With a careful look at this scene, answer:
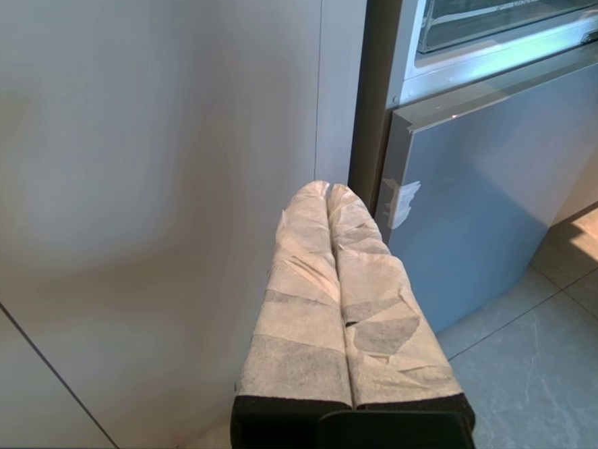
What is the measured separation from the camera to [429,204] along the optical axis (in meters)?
0.73

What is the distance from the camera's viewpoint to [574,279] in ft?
4.55

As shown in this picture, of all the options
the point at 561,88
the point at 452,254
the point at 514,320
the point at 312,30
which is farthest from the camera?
the point at 514,320

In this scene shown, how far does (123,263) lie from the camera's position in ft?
1.80

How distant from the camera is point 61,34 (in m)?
0.37

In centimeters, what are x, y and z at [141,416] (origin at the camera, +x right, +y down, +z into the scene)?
(-28.9, 35.1, 78.5)

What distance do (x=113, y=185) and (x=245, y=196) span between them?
0.18 m

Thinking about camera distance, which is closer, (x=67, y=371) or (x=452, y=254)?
(x=67, y=371)

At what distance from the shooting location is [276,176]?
61.4cm

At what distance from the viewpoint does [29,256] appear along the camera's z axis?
1.537 feet

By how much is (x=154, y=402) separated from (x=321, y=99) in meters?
0.60

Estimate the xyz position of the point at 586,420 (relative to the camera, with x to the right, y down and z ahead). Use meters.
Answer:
(0.709, 0.483, 1.083)

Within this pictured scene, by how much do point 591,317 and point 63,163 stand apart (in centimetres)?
143.4

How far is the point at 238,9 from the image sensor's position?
441 mm

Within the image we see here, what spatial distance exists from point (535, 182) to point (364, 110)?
0.49 metres

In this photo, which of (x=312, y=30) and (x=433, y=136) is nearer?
(x=312, y=30)

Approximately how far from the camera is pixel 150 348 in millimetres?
683

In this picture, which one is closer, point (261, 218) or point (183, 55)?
point (183, 55)

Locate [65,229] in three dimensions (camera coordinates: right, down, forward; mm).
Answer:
(-260, 6, 475)

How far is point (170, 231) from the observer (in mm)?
563

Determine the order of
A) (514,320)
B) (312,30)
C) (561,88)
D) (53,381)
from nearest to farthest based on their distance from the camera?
(312,30) → (53,381) → (561,88) → (514,320)

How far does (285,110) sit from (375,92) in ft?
0.50
